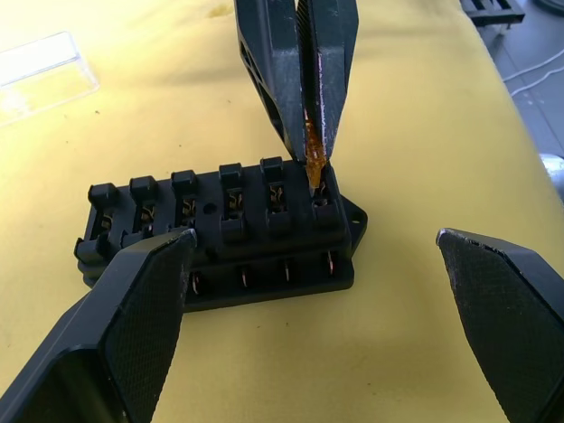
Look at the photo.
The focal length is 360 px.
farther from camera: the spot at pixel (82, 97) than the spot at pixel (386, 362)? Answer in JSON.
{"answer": true}
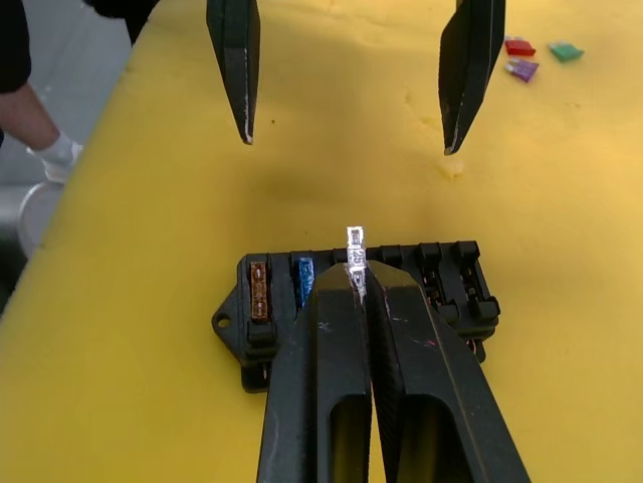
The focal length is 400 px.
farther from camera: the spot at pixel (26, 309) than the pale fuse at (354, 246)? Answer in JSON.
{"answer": true}
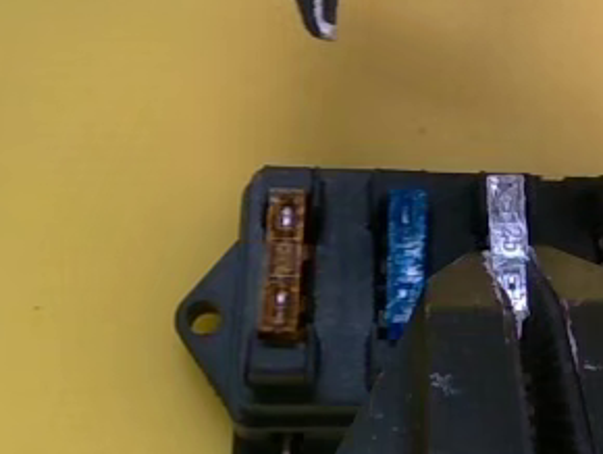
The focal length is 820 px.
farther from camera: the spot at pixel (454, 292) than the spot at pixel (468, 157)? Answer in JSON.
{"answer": false}
